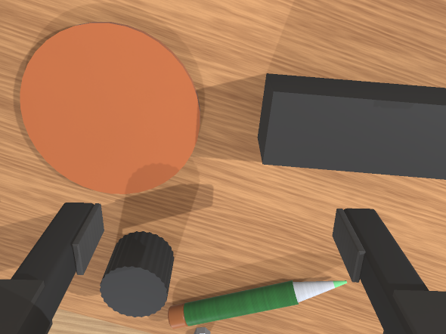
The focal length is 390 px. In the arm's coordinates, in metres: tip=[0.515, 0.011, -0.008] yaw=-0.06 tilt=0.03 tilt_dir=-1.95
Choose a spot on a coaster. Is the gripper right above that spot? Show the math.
Coaster: pixel (110, 107)
Going straight down, the gripper lands at: (219, 159)
Error right in the picture ≈ -0.052 m
Error up in the picture ≈ 0.029 m
Picture right, in the arm's axes = (cos(yaw), sin(yaw)) = (cos(-0.06), sin(-0.06)) = (0.998, -0.060)
Picture up, in the arm's axes = (-sin(yaw), cos(yaw)) = (0.060, 0.998)
Move = error right · picture right + error up · picture up = -0.052 · (0.998, -0.060) + 0.029 · (0.060, 0.998) = (-0.050, 0.032) m
Target = tip + move = (0.515, 0.011) + (-0.050, 0.032) = (0.465, 0.043) m
Distance to move = √((-0.050)² + 0.032²) = 0.059 m
Lined up (within 0.02 m)? 0.059 ≥ 0.02, so no
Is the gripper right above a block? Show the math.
Block: pixel (354, 126)
Going straight down, the gripper lands at: (219, 159)
Error right in the picture ≈ 0.054 m
Error up in the picture ≈ 0.031 m
Picture right, in the arm's axes = (cos(yaw), sin(yaw)) = (cos(-0.06), sin(-0.06)) = (0.998, -0.060)
Picture up, in the arm's axes = (-sin(yaw), cos(yaw)) = (0.060, 0.998)
Move = error right · picture right + error up · picture up = 0.054 · (0.998, -0.060) + 0.031 · (0.060, 0.998) = (0.056, 0.028) m
Target = tip + move = (0.515, 0.011) + (0.056, 0.028) = (0.571, 0.039) m
Distance to move = √(0.056² + 0.028²) = 0.063 m
Lined up (within 0.02 m)? 0.063 ≥ 0.02, so no
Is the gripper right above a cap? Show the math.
Cap: pixel (137, 274)
Going straight down, the gripper lands at: (219, 159)
Error right in the picture ≈ -0.040 m
Error up in the picture ≈ -0.051 m
Picture right, in the arm's axes = (cos(yaw), sin(yaw)) = (cos(-0.06), sin(-0.06)) = (0.998, -0.060)
Picture up, in the arm's axes = (-sin(yaw), cos(yaw)) = (0.060, 0.998)
Move = error right · picture right + error up · picture up = -0.040 · (0.998, -0.060) + (-0.051) · (0.060, 0.998) = (-0.043, -0.048) m
Target = tip + move = (0.515, 0.011) + (-0.043, -0.048) = (0.472, -0.037) m
Distance to move = √((-0.043)² + (-0.048)²) = 0.064 m
Lined up (within 0.02 m)? 0.064 ≥ 0.02, so no
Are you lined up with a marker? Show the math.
Marker: pixel (246, 302)
Going straight down, the gripper lands at: (219, 159)
Error right in the picture ≈ 0.017 m
Error up in the picture ≈ -0.086 m
Picture right, in the arm's axes = (cos(yaw), sin(yaw)) = (cos(-0.06), sin(-0.06)) = (0.998, -0.060)
Picture up, in the arm's axes = (-sin(yaw), cos(yaw)) = (0.060, 0.998)
Move = error right · picture right + error up · picture up = 0.017 · (0.998, -0.060) + (-0.086) · (0.060, 0.998) = (0.012, -0.087) m
Target = tip + move = (0.515, 0.011) + (0.012, -0.087) = (0.527, -0.076) m
Distance to move = √(0.012² + (-0.087)²) = 0.088 m
Lined up (within 0.02 m)? 0.088 ≥ 0.02, so no
